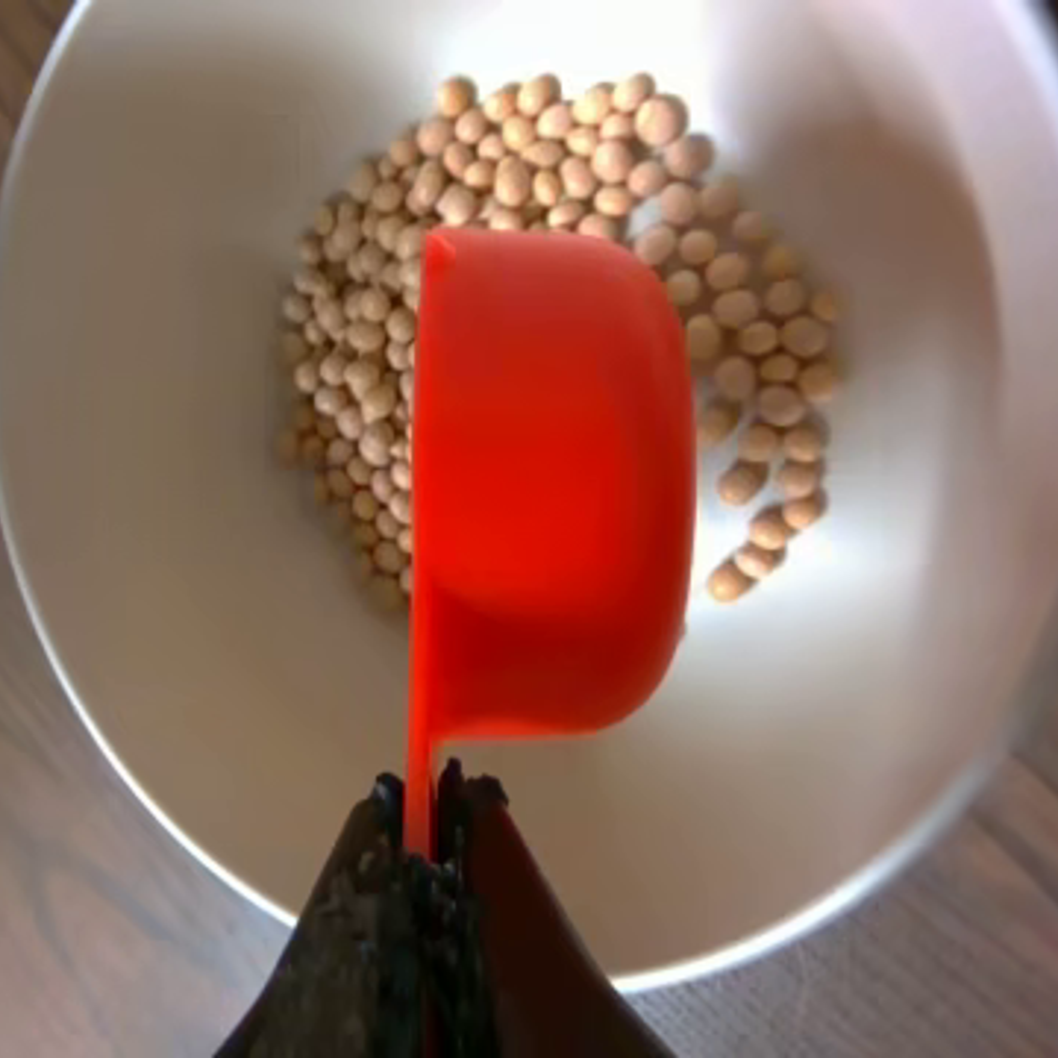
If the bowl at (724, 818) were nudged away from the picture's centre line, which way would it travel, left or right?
right
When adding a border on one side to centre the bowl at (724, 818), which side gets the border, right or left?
right
